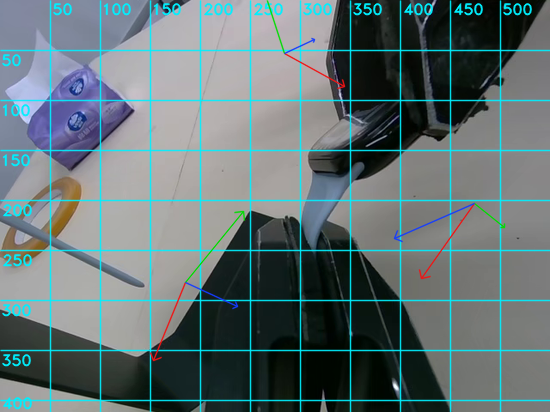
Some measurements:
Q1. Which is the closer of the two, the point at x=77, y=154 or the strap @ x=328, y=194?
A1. The strap @ x=328, y=194 is nearer the lens.

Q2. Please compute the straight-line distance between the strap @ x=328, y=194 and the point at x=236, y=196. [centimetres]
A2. Best guess: 17.7 centimeters.

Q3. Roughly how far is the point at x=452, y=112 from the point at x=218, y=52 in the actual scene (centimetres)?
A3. My estimate is 41.7 centimeters.

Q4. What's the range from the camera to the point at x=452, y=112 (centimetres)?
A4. Estimated at 6.0 centimeters.

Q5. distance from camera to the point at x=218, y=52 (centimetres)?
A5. Roughly 42.5 centimeters.

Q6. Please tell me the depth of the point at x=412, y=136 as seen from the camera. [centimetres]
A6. The depth is 6.6 centimeters.

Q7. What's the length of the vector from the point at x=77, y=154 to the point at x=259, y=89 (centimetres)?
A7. 27.5 centimeters or so.

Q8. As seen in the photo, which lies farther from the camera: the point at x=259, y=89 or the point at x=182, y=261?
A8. Looks like the point at x=259, y=89.

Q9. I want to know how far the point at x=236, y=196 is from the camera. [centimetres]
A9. Looks like 24.9 centimeters.

